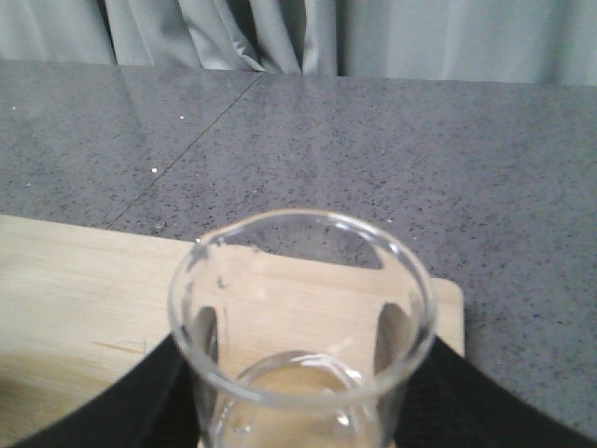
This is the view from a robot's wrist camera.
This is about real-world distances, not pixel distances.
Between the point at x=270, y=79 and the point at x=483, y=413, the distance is 47.9 cm.
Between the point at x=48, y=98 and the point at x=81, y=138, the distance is 12.9 cm.
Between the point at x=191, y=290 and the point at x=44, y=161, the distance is 34.8 cm.
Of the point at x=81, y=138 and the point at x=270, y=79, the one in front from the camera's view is the point at x=81, y=138.
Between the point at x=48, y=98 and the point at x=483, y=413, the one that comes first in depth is the point at x=483, y=413.
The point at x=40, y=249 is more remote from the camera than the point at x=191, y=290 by 15.9 cm.
